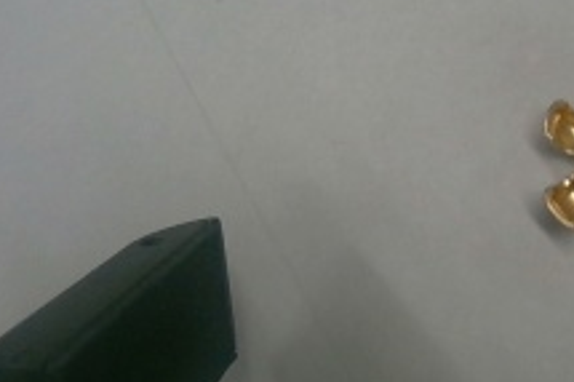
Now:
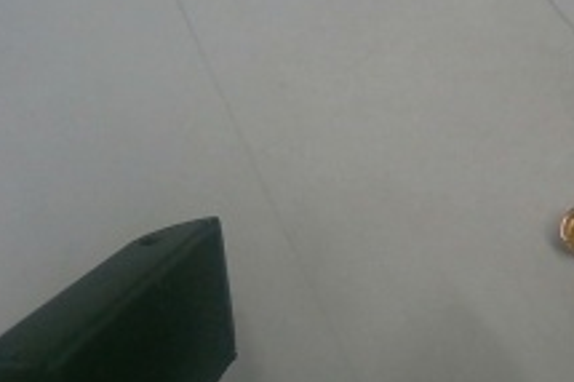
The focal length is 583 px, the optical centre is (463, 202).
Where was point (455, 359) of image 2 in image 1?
[431, 282]
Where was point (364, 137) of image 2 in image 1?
[313, 48]
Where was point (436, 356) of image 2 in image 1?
[409, 281]
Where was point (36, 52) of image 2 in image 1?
out of view
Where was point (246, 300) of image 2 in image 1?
hidden
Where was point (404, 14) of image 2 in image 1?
out of view
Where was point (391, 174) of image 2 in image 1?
[346, 86]
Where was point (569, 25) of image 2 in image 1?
out of view
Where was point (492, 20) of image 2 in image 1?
out of view
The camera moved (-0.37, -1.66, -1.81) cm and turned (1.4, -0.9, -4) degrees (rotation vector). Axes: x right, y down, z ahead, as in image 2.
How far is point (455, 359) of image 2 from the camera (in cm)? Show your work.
Match in image 1: (431, 282)
Lens distortion: small
With the camera's turn undone = (431, 282) rotated by (-1.4, 0.9, 4) degrees = (434, 294)
Disparity in y = 294 - 359 = -65 px
Pixels from centre = 294 - 202 = 92 px
Depth = (focal length × move down - pixels from centre × move ahead) / disparity = (583 × (-1.66) - 92 × (-1.81)) / (-65) = (-967.78 - (-166.52)) / (-65) = -801.26 / (-65) = 12.3 cm
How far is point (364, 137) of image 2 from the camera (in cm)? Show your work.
Match in image 1: (313, 48)
Lens distortion: small
With the camera's turn undone = (313, 48) rotated by (-1.4, 0.9, 4) degrees = (334, 54)
Disparity in y = 54 - 137 = -83 px
Pixels from centre = 54 - 202 = -148 px
Depth = (focal length × move down - pixels from centre × move ahead) / disparity = (583 × (-1.66) - (-148) × (-1.81)) / (-83) = (-967.78 - 267.88) / (-83) = -1235.66 / (-83) = 14.9 cm
